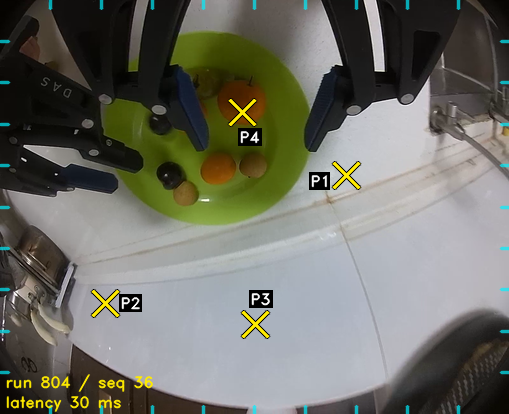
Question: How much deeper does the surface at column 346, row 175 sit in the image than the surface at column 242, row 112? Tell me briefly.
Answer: Roughly 3.7in.

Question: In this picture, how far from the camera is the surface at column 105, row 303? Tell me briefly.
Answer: Around 10.7in.

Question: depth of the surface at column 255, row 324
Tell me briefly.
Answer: It's about 7.4in away.

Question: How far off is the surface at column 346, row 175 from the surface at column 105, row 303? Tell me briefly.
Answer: Roughly 19.7in.

